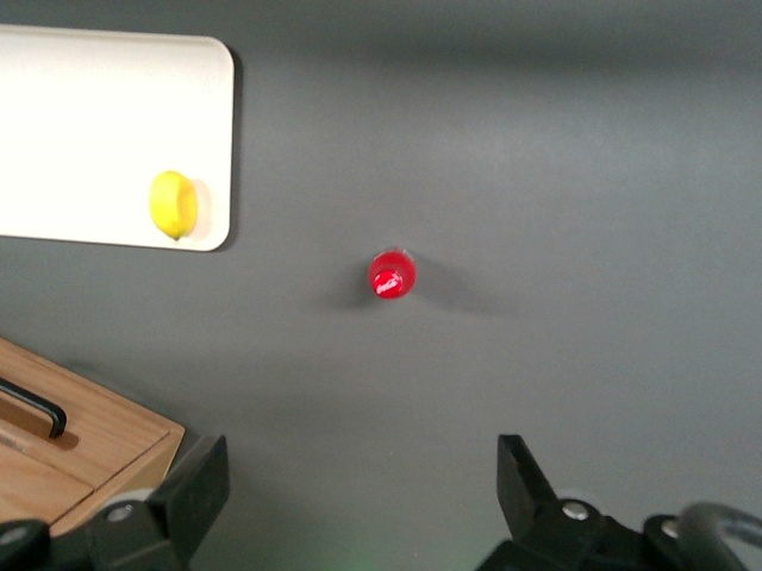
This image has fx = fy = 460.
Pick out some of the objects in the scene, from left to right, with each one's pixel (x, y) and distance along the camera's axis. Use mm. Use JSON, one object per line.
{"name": "white tray", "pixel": [88, 119], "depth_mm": 590}
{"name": "wooden drawer box", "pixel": [110, 444], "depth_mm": 564}
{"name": "yellow lemon", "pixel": [173, 204], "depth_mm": 551}
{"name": "red bottle", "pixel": [392, 274], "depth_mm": 452}

